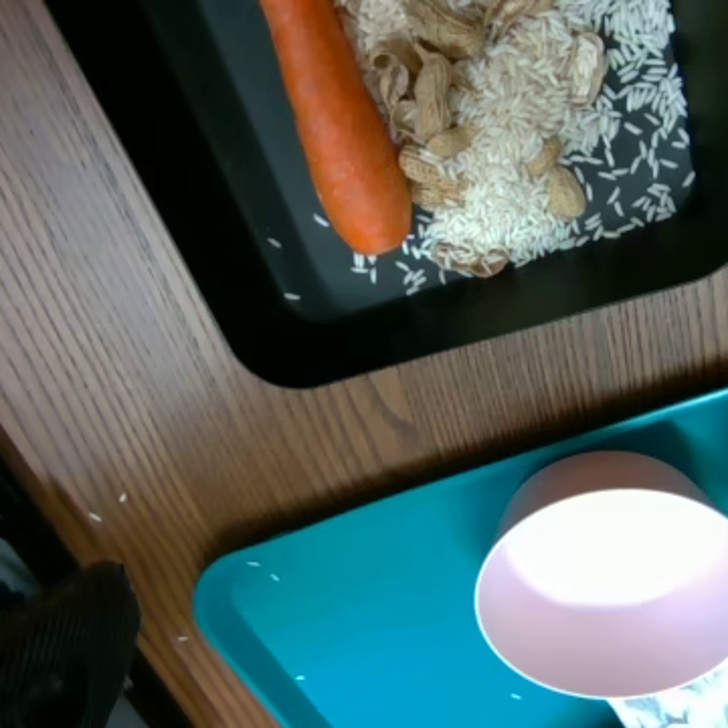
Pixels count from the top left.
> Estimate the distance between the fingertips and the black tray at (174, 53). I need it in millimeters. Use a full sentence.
The black tray at (174, 53) is located 215 millimetres from the end effector's fingertips.
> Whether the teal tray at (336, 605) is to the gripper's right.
no
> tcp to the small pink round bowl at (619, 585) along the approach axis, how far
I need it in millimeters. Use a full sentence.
The forward offset of the small pink round bowl from the gripper's fingertips along the approach axis is 172 millimetres.
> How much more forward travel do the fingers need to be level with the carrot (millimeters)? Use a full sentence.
Moving straight along its axis, the tool tip reaches the level of the carrot after 154 millimetres.
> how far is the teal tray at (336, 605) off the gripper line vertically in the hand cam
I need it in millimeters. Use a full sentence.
In the end effector frame, the vertical misalignment between the approach axis and the teal tray at (336, 605) is 196 millimetres down.
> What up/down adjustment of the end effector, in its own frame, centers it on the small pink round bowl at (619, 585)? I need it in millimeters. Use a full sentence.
The TCP, moving up or down in the gripper's own frame to center on the small pink round bowl at (619, 585), needs to go 168 millimetres down.
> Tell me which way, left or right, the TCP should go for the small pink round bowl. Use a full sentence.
The small pink round bowl lies to the gripper's right.
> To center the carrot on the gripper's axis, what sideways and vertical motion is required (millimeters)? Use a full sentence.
Getting the TCP in line with the carrot takes 32 millimetres to the left and 41 millimetres up.
